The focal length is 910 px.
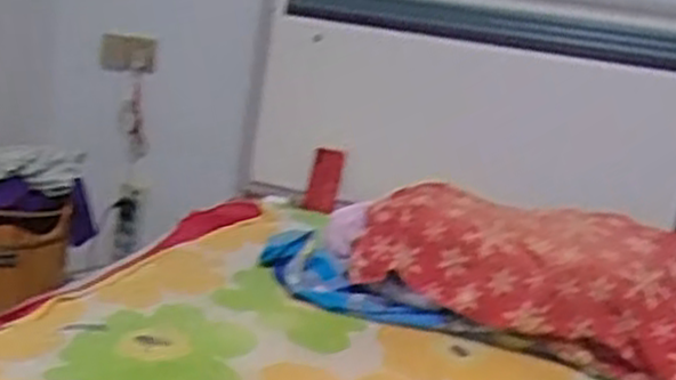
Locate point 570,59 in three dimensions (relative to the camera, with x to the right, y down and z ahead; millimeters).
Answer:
(468, -261, 1920)

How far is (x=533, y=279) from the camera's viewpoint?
151.0 cm

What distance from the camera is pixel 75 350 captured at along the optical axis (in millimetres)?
1295

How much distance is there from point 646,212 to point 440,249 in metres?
0.610

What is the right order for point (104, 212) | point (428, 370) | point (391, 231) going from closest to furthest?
point (428, 370) < point (391, 231) < point (104, 212)

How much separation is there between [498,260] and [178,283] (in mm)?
567

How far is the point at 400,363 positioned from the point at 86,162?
1.234 meters

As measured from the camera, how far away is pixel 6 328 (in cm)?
134.3

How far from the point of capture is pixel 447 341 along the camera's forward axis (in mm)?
1546

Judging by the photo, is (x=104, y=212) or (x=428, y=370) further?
(x=104, y=212)

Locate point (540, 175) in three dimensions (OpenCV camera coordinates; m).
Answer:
(0.418, -0.028, 1.945)

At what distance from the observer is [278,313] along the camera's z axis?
5.062 feet

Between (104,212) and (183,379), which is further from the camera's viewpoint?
(104,212)

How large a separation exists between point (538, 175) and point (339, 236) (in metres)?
0.468

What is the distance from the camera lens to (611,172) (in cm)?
195.3

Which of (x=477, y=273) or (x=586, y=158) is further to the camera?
(x=586, y=158)

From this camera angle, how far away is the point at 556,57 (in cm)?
192.4

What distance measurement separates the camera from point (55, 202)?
85.37 inches

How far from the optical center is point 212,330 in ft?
4.720

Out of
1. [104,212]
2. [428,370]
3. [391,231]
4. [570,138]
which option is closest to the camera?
[428,370]

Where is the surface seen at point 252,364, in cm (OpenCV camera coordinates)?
(-12.7, 26.1, 133.6)

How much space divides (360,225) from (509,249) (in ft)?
1.021

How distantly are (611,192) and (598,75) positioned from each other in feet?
0.803
